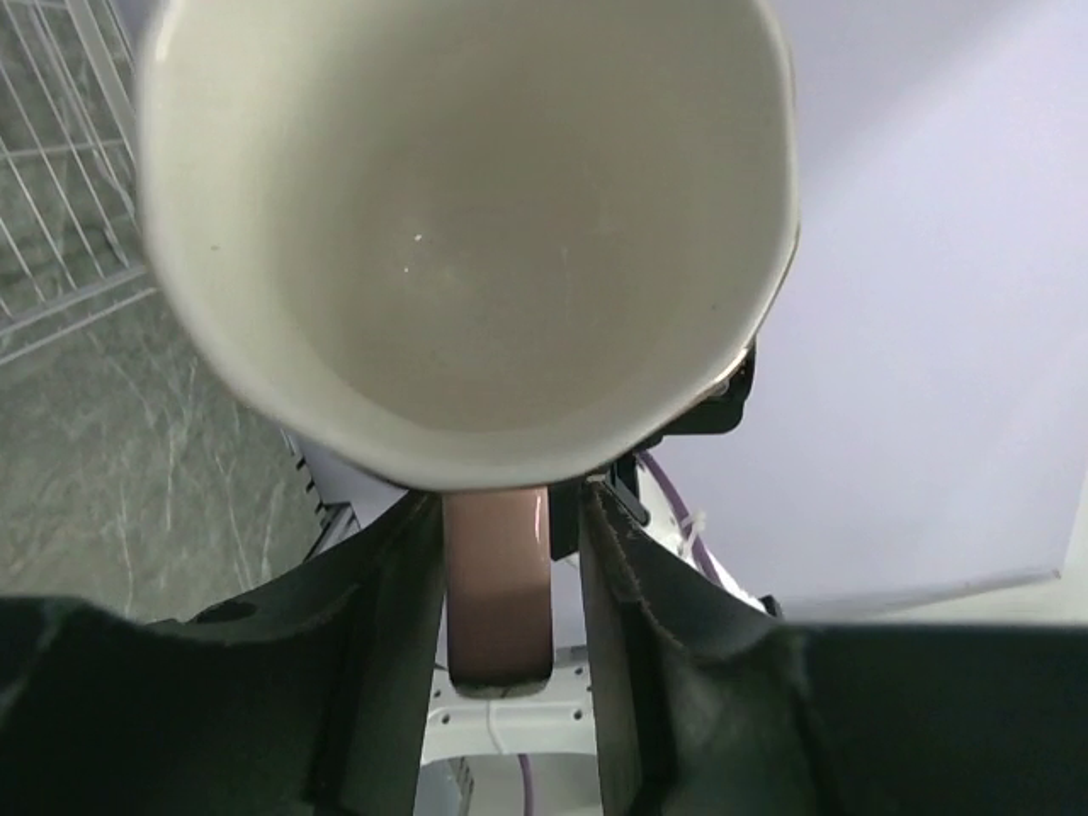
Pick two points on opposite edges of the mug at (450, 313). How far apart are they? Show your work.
Real size ≈ 7.4 cm
Opposite edges: (177, 313), (765, 313)
Apparent size = 765 - 177 = 588 px
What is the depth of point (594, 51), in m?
0.099
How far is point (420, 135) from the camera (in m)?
0.113
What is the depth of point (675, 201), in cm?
10.1
